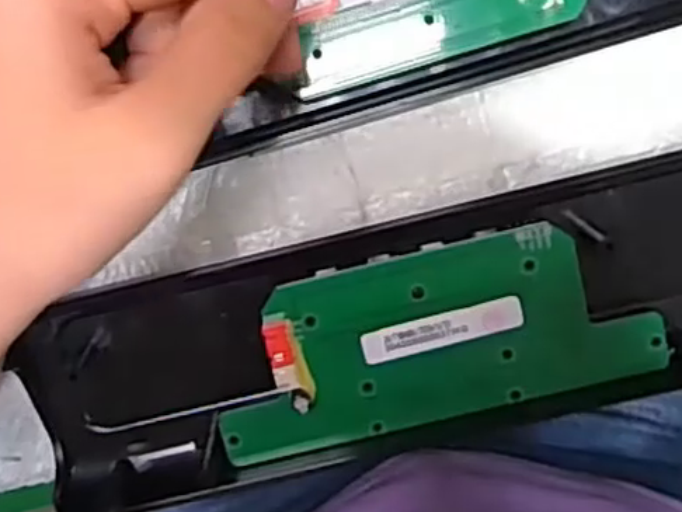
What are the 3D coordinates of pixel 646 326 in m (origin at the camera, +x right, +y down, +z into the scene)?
(0.093, 0.021, 0.273)

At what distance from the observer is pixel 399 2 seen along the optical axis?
0.830ft

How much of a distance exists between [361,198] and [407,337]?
0.045 metres

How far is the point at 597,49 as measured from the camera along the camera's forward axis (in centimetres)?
26.6

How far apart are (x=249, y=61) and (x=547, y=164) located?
0.114 metres

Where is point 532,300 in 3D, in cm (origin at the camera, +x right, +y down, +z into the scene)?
(5.7, 1.3, 26.7)

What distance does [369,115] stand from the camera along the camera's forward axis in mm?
267

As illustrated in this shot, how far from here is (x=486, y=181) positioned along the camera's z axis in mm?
271

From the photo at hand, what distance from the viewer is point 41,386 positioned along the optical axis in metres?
0.268

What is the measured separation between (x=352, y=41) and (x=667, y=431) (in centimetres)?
29.4

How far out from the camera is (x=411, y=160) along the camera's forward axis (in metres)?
0.271

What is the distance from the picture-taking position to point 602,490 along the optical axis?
0.449 meters

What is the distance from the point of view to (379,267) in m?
0.264

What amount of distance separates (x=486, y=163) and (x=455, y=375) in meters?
0.066

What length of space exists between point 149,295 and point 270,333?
0.138 ft

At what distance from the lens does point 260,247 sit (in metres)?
0.273

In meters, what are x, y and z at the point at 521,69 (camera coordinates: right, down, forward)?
(0.054, -0.056, 0.265)

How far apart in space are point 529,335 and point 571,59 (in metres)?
0.085
